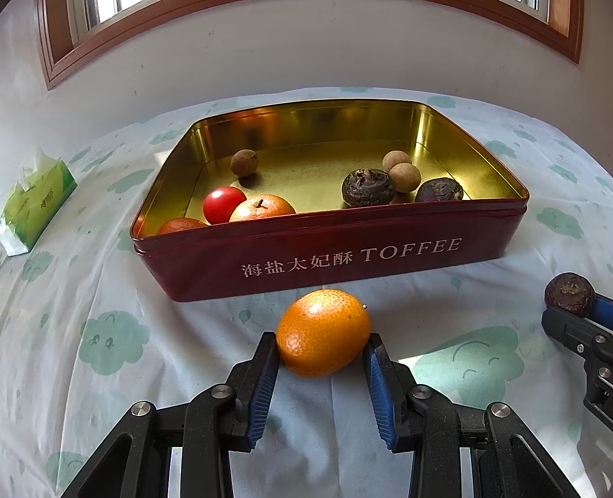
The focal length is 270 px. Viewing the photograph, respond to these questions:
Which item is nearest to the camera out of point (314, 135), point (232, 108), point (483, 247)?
point (483, 247)

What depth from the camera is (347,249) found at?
135mm

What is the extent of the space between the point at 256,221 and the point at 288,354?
5.7 centimetres

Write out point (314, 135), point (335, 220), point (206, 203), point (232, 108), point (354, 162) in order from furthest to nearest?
point (232, 108), point (314, 135), point (354, 162), point (206, 203), point (335, 220)

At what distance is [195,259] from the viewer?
0.422ft

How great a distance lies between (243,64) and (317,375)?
636 mm

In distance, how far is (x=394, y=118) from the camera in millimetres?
256

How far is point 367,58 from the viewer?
0.49 metres

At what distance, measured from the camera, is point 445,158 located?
0.755ft

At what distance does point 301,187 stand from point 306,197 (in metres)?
0.01

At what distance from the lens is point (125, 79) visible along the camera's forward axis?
0.49 metres

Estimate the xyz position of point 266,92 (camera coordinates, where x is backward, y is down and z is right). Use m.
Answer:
(-0.554, -0.365, -0.095)

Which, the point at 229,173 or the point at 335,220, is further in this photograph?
the point at 229,173

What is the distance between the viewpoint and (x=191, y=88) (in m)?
0.53

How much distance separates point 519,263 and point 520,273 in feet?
0.03

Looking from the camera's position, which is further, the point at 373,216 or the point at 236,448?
the point at 373,216

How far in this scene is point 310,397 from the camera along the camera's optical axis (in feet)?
0.36

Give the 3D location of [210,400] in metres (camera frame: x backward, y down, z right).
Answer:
(-0.070, 0.045, -0.030)

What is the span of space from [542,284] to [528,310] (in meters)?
0.03

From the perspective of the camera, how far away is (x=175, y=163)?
0.626 ft

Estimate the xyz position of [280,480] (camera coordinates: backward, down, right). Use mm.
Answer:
(-83, 96, -13)

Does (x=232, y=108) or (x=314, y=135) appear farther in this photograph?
(x=232, y=108)
